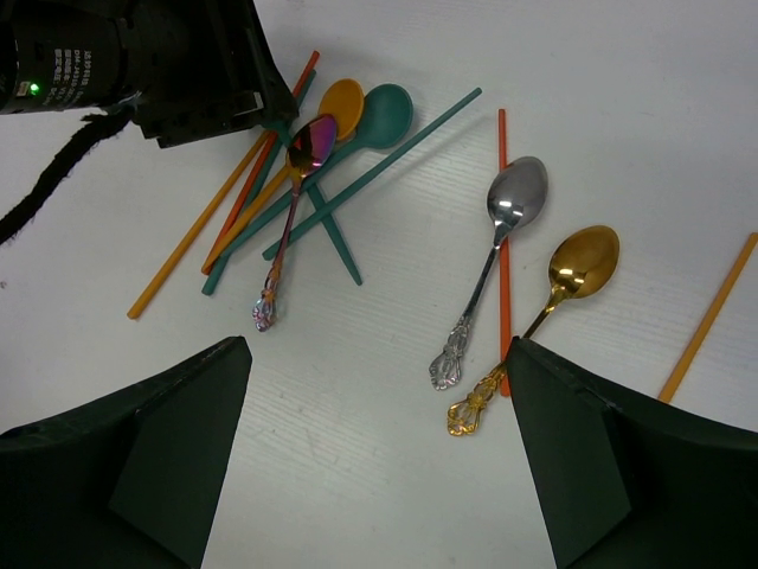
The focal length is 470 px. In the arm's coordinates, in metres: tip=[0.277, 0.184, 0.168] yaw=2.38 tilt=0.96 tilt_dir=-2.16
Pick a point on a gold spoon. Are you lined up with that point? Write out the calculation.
Gold spoon: at (563, 285)
Going straight down, the gripper lands at: (441, 333)
Gap right in the image: about 0.076 m
Gap up in the image: about 0.029 m
Image right, in the arm's axes = (cos(yaw), sin(yaw)) = (cos(2.38), sin(2.38)) = (-0.724, 0.690)
Image up, in the arm's axes = (-sin(yaw), cos(yaw)) = (-0.690, -0.724)
Move = gap right * image right + gap up * image up = 0.076 * (-0.724, 0.690) + 0.029 * (-0.690, -0.724) = (-0.075, 0.031) m
New position = tip + move = (0.277, 0.184) + (-0.075, 0.031) = (0.202, 0.215) m
Length of the move = sqrt((-0.075)^2 + 0.031^2) = 0.081 m
Lined up (within 0.02 m)? 0.081 >= 0.02, so no
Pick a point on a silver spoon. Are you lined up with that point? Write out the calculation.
Silver spoon: at (503, 231)
Going straight down, the gripper lands at: (441, 333)
Gap right in the image: about 0.043 m
Gap up in the image: about 0.064 m
Image right, in the arm's axes = (cos(yaw), sin(yaw)) = (cos(2.38), sin(2.38)) = (-0.724, 0.690)
Image up, in the arm's axes = (-sin(yaw), cos(yaw)) = (-0.690, -0.724)
Move = gap right * image right + gap up * image up = 0.043 * (-0.724, 0.690) + 0.064 * (-0.690, -0.724) = (-0.075, -0.017) m
New position = tip + move = (0.277, 0.184) + (-0.075, -0.017) = (0.202, 0.167) m
Length of the move = sqrt((-0.075)^2 + (-0.017)^2) = 0.077 m
Lined up (within 0.02 m)? 0.077 >= 0.02, so no
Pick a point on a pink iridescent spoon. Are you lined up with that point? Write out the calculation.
Pink iridescent spoon: at (297, 178)
Going straight down, the gripper lands at: (441, 333)
Gap right in the image: about -0.095 m
Gap up in the image: about 0.108 m
Image right, in the arm's axes = (cos(yaw), sin(yaw)) = (cos(2.38), sin(2.38)) = (-0.724, 0.690)
Image up, in the arm's axes = (-sin(yaw), cos(yaw)) = (-0.690, -0.724)
Move = gap right * image right + gap up * image up = -0.095 * (-0.724, 0.690) + 0.108 * (-0.690, -0.724) = (-0.006, -0.144) m
New position = tip + move = (0.277, 0.184) + (-0.006, -0.144) = (0.271, 0.040) m
Length of the move = sqrt((-0.006)^2 + (-0.144)^2) = 0.144 m
Lined up (within 0.02 m)? 0.144 >= 0.02, so no
